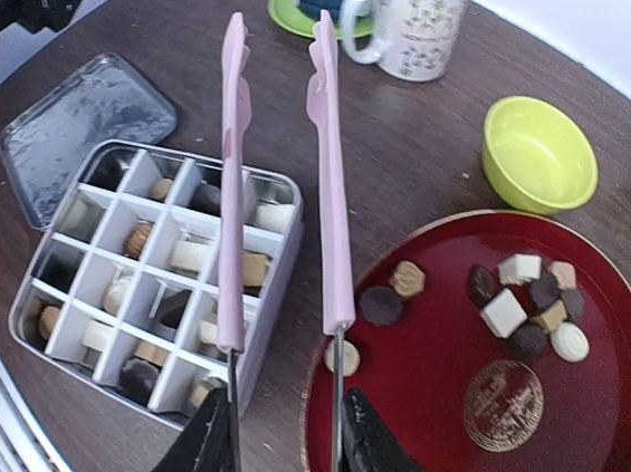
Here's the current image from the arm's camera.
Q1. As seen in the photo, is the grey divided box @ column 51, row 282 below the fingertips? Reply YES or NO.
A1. NO.

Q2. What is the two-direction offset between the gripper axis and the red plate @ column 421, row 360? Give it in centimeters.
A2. You'd move 10.0 cm to the right and 11.5 cm down.

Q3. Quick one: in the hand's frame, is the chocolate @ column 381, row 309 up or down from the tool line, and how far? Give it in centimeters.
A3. The gripper's vertical error to the chocolate @ column 381, row 309, expressed in its own frame, is 8.0 cm down.

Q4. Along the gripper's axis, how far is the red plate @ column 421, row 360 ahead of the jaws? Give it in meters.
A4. 0.114 m ahead.

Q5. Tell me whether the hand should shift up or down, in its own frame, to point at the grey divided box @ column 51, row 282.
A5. Go down.

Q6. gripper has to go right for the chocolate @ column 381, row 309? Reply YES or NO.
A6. YES

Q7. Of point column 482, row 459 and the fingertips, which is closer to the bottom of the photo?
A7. Point column 482, row 459 is nearer the bottom of the photo than the fingertips.

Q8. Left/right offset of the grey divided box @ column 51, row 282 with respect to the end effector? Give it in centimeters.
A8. Best guess: 18.3 cm to the left.

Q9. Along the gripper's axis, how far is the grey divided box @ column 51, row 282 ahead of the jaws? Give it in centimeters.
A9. About 14.9 cm.

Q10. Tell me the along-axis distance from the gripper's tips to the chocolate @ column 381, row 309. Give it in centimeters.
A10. 13.4 cm.

